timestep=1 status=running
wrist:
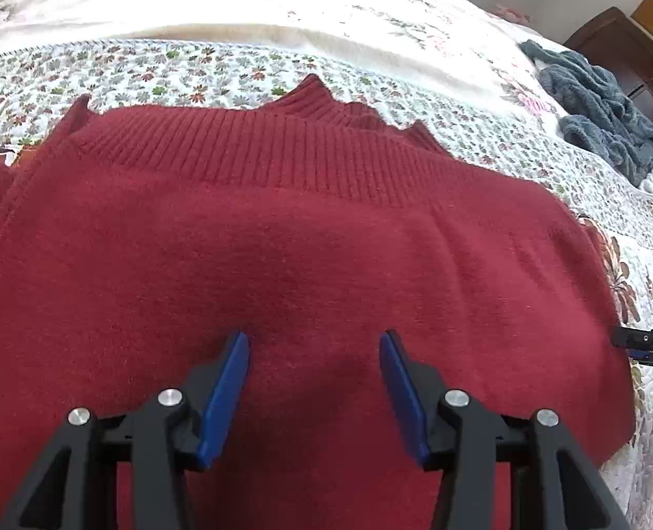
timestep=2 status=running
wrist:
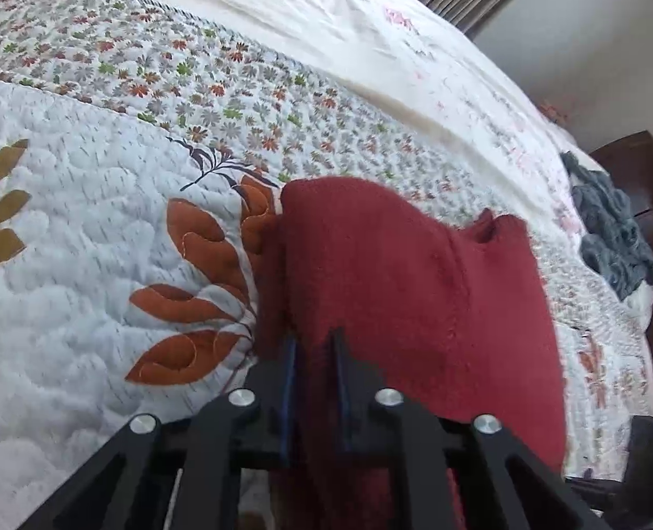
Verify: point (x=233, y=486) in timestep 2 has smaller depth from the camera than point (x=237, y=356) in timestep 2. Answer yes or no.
yes
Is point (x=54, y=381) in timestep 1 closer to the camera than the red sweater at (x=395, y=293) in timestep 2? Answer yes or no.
yes
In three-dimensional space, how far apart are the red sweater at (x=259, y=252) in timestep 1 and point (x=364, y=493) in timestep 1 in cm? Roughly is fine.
around 12 cm
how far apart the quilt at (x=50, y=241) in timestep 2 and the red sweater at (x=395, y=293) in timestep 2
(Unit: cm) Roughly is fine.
around 16 cm
